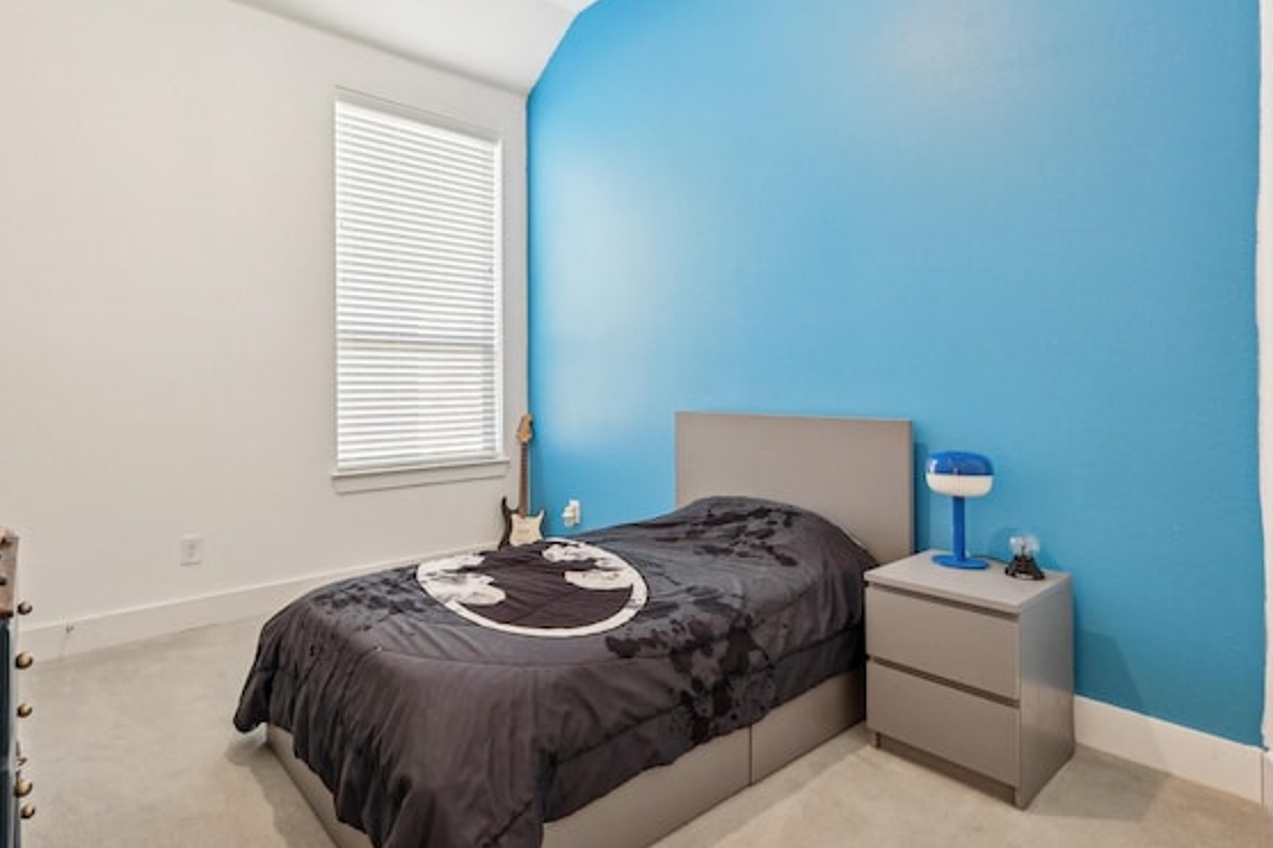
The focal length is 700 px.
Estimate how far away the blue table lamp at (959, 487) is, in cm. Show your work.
Opposite edges: (960, 450), (960, 569)
Physical size ≈ 37.4 cm
Apparent size = 569 - 450 = 119 px
Depth = focal length * physical size / apparent size = 700 * 37.4 / 119 = 220.0 cm
